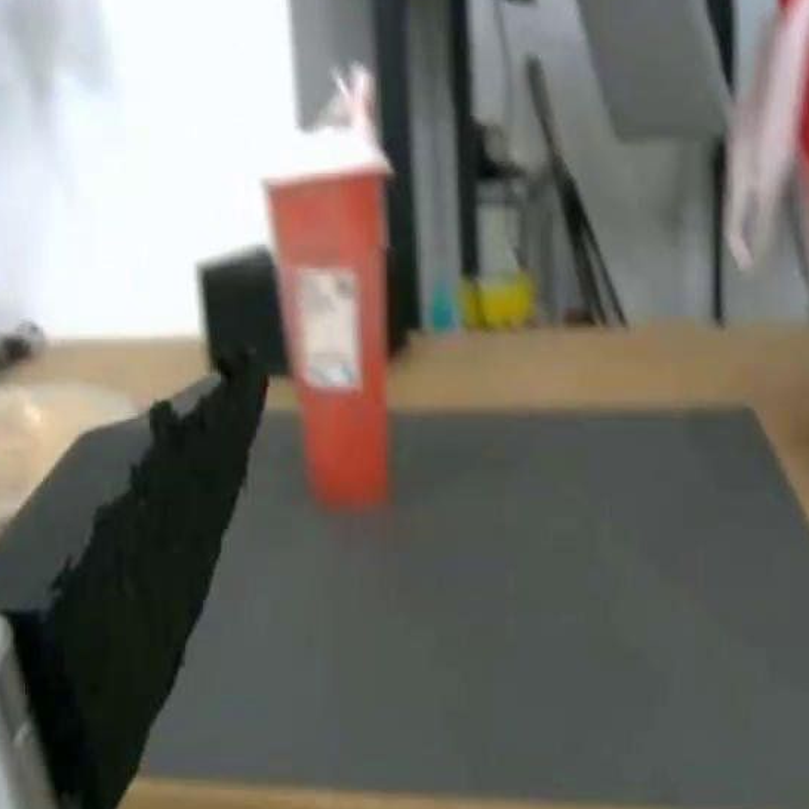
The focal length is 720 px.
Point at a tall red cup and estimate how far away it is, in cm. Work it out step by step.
Position in the image: (325, 206)
Opposite edges: (285, 321), (385, 320)
Span in pixels = √((385 − 285)² + (321 − 320)²) = 100 px
Physical span ≈ 6.6 cm
Depth = focal length × physical span / span in pixels = 720 × 6.6 / 100 = 47.5 cm
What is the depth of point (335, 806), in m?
0.292
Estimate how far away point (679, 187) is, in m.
3.142
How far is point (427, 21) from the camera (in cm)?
130.4
